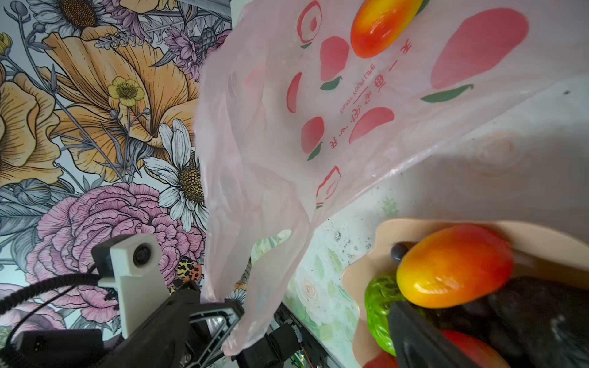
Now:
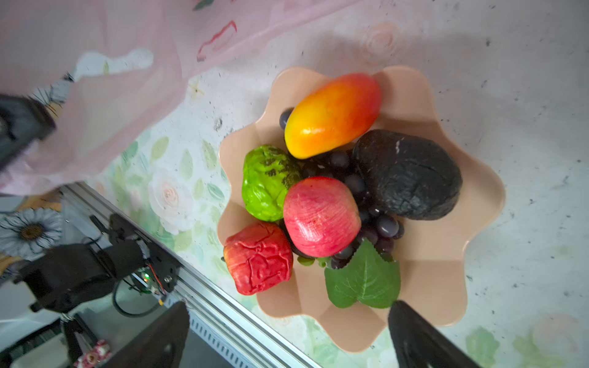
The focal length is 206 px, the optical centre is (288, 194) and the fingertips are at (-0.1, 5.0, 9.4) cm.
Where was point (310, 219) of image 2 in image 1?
out of view
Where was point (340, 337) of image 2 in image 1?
out of view
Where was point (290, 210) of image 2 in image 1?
out of view
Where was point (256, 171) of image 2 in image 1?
[377, 314]
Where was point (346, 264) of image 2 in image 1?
out of view
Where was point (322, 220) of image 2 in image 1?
out of view
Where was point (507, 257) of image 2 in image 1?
out of view
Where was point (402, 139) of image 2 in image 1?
[560, 319]
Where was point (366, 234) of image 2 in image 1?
out of view
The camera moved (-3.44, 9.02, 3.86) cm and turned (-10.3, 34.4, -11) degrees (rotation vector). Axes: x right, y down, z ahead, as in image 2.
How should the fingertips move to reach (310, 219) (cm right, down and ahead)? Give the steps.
In image 1: out of view, so can't triangulate
Estimated depth ≈ 14.4 cm
Right of the camera ≈ 1.6 cm
Down from the camera ≈ 1.6 cm
From the fingertips = (right, down, depth) - fingertips = (1.6, 1.6, 14.4) - (-0.1, 5.0, 9.4) = (1.7, -3.4, 5.0) cm
Between the fingers? no
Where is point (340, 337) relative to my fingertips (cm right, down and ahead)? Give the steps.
In image 1: out of view, so can't triangulate
Estimated depth ≈ 21.0 cm
Right of the camera ≈ 5.3 cm
Down from the camera ≈ 13.6 cm
From the fingertips = (right, down, depth) - fingertips = (5.3, 13.6, 21.0) - (-0.1, 5.0, 9.4) = (5.4, 8.6, 11.6) cm
Between the fingers? no
